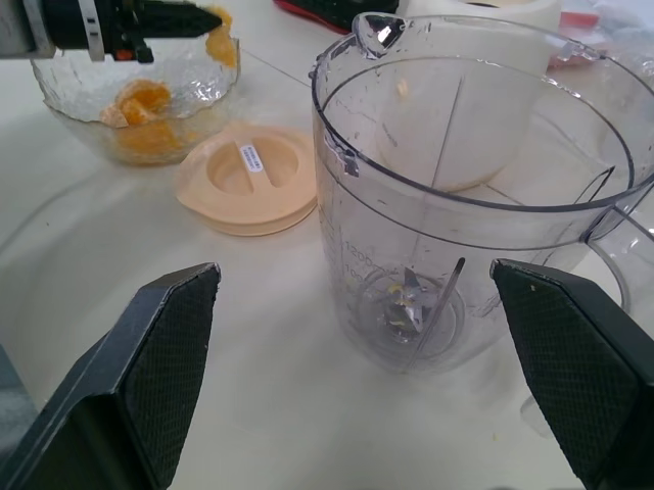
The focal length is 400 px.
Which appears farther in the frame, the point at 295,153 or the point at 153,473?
the point at 295,153

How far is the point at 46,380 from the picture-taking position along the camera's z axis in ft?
0.831

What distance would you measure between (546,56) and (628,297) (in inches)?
4.46

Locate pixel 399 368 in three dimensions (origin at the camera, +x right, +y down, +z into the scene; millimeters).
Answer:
(48, 79, 252)

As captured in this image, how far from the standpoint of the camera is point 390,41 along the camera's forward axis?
18.9 cm

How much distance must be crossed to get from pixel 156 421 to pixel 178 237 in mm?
275

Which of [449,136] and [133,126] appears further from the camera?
[133,126]

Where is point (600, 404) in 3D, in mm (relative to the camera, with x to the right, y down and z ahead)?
(45, 26, 64)

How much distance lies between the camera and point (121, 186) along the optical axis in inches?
14.06

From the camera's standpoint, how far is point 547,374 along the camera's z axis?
77 mm

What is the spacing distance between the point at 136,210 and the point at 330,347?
0.680 feet

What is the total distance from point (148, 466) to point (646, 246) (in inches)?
4.95

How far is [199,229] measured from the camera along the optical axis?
1.067ft

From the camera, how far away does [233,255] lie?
31.0 cm

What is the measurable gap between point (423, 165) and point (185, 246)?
0.631 ft

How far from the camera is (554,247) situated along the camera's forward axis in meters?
0.120

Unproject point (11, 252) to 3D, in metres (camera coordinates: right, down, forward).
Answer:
(-0.252, 0.007, 0.313)

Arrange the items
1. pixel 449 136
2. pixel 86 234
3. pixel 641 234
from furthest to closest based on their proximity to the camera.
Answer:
pixel 86 234 → pixel 449 136 → pixel 641 234

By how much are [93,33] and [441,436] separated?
0.351 metres

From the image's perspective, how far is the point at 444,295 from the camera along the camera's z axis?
0.541ft

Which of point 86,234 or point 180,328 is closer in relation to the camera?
point 180,328

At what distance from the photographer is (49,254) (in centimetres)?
31.3

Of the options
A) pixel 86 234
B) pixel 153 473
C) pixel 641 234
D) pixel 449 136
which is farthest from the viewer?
pixel 86 234
